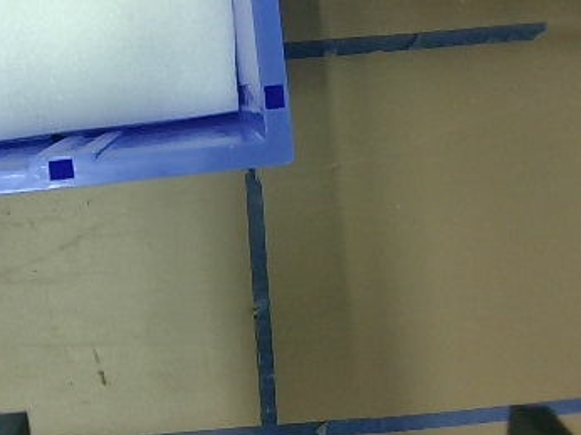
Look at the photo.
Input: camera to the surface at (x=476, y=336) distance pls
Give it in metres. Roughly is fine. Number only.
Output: 0.51
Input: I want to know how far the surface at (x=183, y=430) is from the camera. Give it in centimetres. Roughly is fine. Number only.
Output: 50
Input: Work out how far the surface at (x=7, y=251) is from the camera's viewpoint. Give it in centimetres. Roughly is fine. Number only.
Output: 46
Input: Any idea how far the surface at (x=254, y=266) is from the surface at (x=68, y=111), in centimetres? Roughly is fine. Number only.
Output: 15
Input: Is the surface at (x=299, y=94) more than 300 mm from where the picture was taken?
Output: Yes
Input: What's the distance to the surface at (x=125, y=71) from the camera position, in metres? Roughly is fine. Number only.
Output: 0.42
